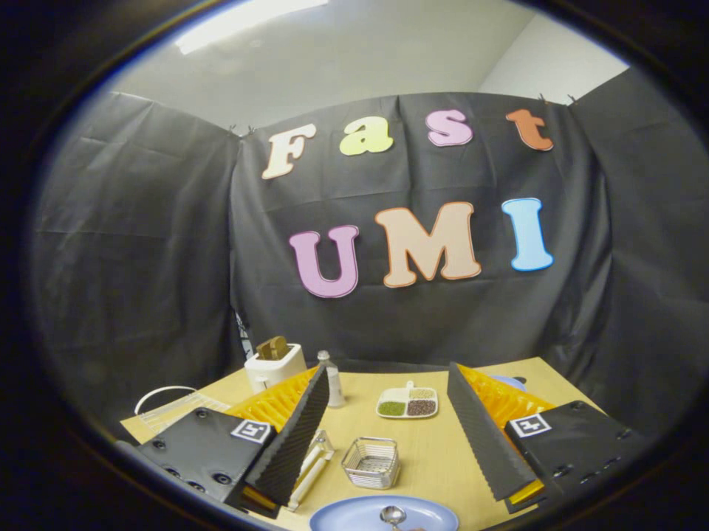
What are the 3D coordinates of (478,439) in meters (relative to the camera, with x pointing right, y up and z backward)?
(0.050, -0.088, -0.068)

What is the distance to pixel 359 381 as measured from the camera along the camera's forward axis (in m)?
0.683

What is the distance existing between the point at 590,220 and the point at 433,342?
2.636 ft

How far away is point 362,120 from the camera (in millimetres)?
924

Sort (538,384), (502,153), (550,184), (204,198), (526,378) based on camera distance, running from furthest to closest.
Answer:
(204,198) → (502,153) → (550,184) → (526,378) → (538,384)

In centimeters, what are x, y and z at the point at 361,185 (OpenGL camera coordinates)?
(1.9, 35.9, -90.0)

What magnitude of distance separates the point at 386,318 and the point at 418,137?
83.2cm

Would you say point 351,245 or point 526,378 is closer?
point 526,378

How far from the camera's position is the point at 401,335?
0.816 meters

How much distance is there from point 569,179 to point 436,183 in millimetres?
551

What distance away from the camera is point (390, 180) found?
0.861 metres

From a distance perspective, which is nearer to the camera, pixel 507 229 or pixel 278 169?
pixel 507 229

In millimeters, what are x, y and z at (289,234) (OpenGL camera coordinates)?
(-277, 153, -999)

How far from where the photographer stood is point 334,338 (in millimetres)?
907

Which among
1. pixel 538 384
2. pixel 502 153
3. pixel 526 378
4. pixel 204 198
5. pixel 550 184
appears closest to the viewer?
pixel 538 384

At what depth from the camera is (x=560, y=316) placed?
0.596 m

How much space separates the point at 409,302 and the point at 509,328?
372mm

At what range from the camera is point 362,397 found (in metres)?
0.579

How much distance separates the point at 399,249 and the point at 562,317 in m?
0.664

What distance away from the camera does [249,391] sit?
635 mm

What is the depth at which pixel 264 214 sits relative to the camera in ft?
3.394

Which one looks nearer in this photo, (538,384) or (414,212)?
(538,384)

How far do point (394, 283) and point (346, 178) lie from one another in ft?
1.687
